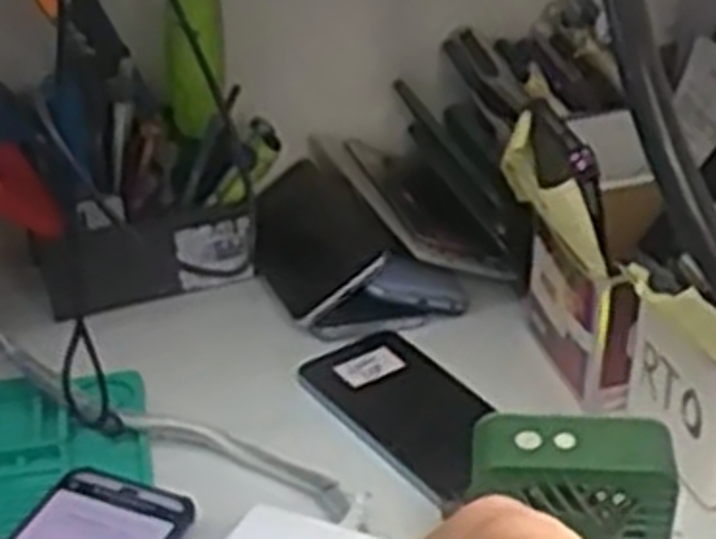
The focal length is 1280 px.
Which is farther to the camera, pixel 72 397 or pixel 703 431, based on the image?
pixel 72 397

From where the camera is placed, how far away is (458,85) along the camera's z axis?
95.4 centimetres

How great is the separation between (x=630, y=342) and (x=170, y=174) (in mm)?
315

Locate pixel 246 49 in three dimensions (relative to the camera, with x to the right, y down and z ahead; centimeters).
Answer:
(-7.4, -14.5, 87.7)

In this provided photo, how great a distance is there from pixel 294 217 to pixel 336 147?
0.059 m

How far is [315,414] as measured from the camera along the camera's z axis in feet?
2.513

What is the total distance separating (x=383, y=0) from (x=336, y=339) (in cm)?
23.3

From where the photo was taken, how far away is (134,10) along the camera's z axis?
82.8 cm

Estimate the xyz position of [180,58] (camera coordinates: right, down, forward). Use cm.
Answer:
(-10.9, -12.9, 81.1)

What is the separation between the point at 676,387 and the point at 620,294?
0.064m

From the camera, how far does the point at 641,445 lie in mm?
587

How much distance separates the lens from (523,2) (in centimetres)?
91.5

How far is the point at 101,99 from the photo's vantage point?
0.816m

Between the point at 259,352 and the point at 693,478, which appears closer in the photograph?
the point at 693,478

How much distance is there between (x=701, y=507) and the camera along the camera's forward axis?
0.681 meters

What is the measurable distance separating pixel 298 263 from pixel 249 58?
16.0 cm

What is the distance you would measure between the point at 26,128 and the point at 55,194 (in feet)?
0.145

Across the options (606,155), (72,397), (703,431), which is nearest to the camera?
(703,431)

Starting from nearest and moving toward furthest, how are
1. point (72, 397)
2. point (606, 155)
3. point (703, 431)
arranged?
1. point (703, 431)
2. point (72, 397)
3. point (606, 155)

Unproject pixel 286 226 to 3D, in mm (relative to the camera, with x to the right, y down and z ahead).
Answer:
(-53, -31, 955)

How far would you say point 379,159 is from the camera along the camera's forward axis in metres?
0.941

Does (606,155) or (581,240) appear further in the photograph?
(606,155)

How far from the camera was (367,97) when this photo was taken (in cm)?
93.2
